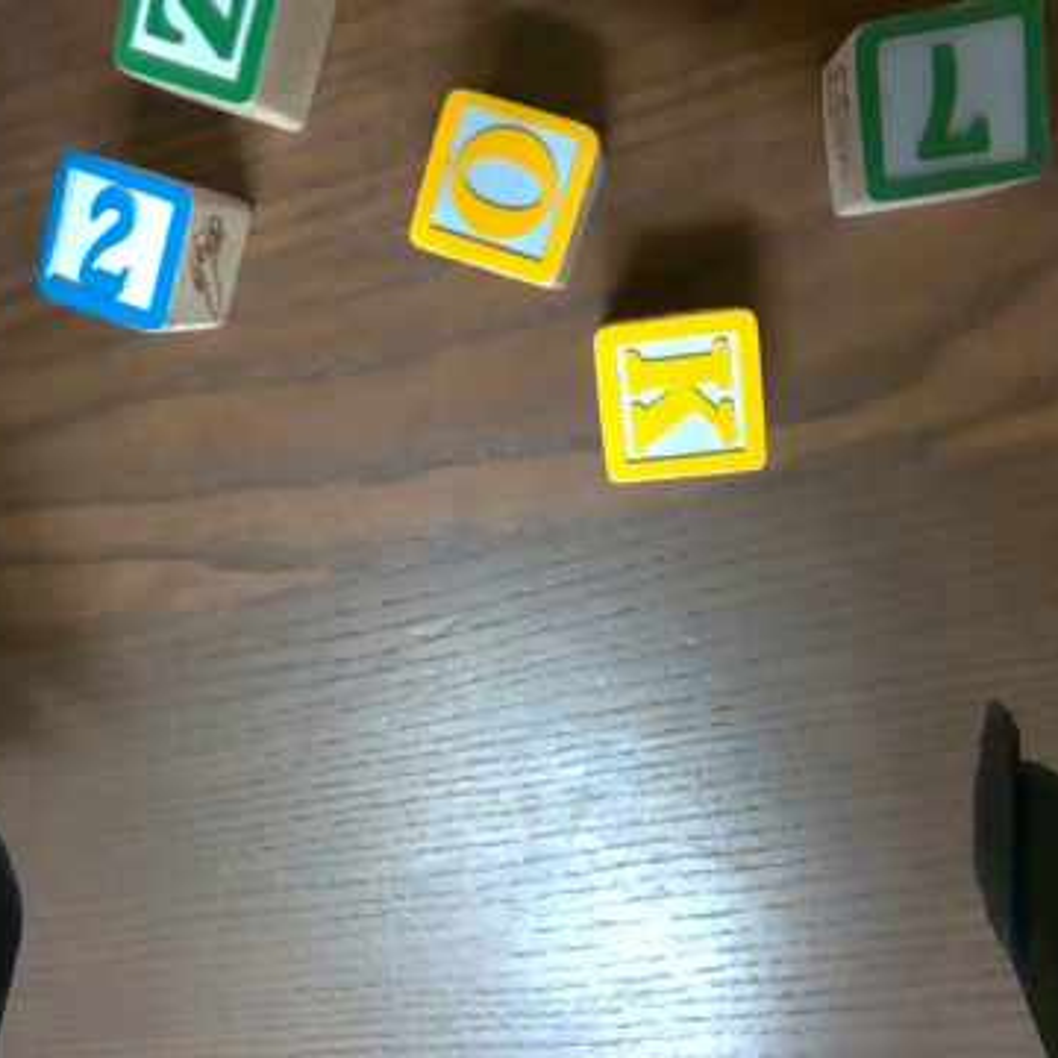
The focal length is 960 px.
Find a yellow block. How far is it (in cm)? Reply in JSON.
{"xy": [683, 362], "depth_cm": 17.9}
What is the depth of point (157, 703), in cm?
25.0
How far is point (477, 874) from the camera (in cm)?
24.6
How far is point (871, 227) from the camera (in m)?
0.20
